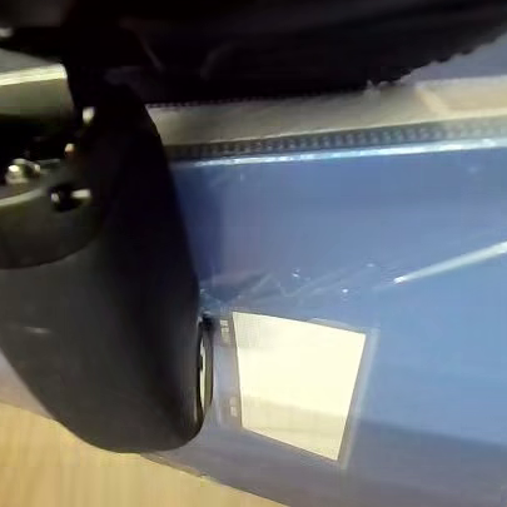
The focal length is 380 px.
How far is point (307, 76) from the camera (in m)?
0.065
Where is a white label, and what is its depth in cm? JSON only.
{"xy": [297, 383], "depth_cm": 11.1}
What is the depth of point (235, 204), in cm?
6.9
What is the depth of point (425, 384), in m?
0.102
